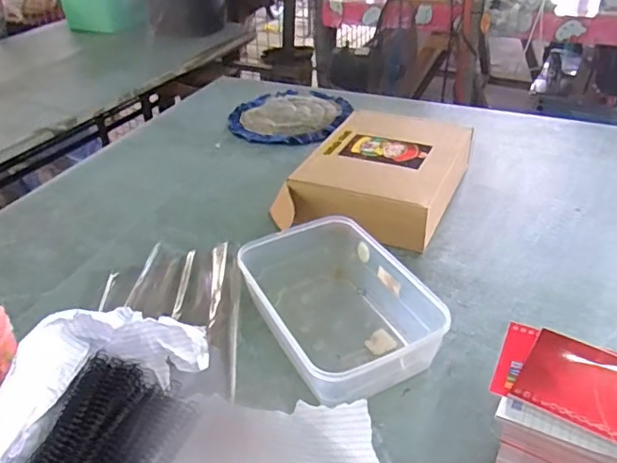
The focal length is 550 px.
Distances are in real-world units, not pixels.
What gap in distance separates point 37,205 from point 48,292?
0.245 meters

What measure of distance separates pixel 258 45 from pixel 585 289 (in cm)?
217.3

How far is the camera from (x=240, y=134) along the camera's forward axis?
1.118m

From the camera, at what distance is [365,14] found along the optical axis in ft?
7.171

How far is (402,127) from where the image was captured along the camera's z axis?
92.9 cm

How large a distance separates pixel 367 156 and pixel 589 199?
34.9 cm

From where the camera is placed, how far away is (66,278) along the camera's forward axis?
73.7 cm

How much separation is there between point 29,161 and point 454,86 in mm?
1485

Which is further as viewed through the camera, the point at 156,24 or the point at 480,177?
the point at 156,24

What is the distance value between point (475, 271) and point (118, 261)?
0.489 metres

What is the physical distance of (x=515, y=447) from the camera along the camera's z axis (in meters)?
0.426

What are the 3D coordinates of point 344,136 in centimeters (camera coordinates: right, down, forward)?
(5.9, -15.7, 91.1)

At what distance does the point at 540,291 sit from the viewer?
0.685 m

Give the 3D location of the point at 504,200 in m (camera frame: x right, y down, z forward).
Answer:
(0.300, -0.047, 0.845)

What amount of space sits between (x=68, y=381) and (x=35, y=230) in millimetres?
386

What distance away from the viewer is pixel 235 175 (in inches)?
37.73

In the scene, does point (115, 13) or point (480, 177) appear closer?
point (480, 177)

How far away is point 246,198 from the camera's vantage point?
90.5cm

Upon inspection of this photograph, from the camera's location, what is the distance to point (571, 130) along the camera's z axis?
1.070 metres

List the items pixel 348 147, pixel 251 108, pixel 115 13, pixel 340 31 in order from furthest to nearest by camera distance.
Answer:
1. pixel 115 13
2. pixel 340 31
3. pixel 251 108
4. pixel 348 147

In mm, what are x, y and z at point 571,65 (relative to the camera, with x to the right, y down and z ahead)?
(1120, -707, 2349)

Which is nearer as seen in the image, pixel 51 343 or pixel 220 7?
pixel 51 343

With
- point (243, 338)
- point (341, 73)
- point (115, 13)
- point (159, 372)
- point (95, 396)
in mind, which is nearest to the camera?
point (95, 396)
